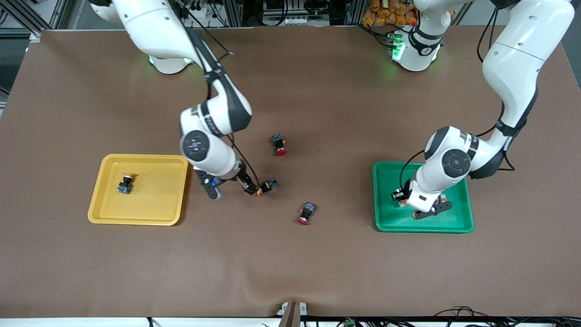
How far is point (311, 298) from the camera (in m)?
0.95
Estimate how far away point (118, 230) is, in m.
1.05
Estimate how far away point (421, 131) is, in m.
1.17
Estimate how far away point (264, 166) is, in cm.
112.8
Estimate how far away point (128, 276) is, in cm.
99.9
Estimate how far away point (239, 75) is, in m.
1.27
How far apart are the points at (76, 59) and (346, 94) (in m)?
1.20
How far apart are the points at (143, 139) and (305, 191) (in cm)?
67.8
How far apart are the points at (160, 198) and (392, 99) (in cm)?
98.9
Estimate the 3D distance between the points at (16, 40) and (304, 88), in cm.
262.0
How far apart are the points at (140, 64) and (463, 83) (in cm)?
138.8
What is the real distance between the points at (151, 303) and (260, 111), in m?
0.78
